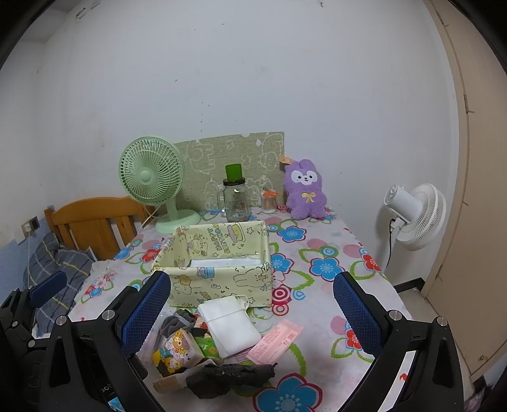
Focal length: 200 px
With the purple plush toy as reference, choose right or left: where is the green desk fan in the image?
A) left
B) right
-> A)
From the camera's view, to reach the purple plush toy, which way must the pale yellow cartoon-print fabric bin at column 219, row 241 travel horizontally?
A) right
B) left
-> A)
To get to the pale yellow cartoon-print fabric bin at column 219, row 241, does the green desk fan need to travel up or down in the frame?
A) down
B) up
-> A)
